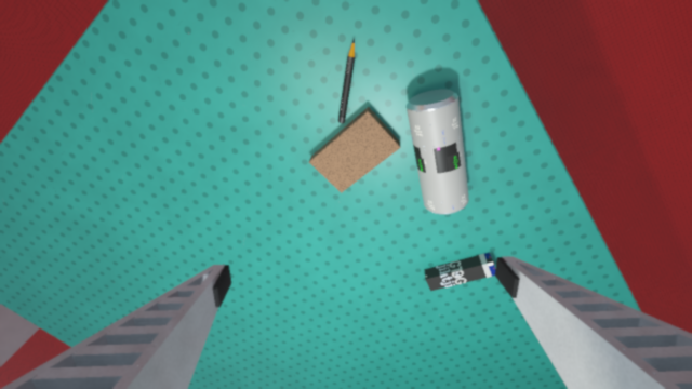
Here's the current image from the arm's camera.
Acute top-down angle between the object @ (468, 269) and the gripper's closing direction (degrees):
25
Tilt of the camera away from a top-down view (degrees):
32
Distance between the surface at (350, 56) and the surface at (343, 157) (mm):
112
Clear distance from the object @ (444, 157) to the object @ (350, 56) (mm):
64
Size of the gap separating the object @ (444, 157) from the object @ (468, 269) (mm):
113
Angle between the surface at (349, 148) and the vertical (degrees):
90
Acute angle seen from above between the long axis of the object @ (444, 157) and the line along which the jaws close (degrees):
76
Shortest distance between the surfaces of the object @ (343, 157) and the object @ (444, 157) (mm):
15
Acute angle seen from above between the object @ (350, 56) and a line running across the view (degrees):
81
